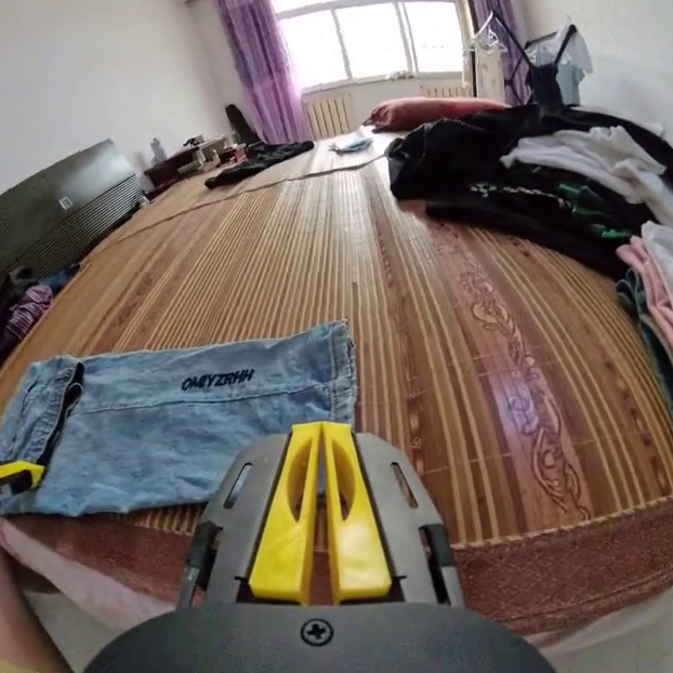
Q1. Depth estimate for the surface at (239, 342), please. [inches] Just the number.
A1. 14.4

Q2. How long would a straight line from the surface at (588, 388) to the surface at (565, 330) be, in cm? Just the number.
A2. 7.1

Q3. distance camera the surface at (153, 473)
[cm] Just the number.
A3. 25.9

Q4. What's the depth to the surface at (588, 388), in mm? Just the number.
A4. 207

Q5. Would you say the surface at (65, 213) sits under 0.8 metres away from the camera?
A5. No.

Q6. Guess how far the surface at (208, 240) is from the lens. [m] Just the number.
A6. 0.712

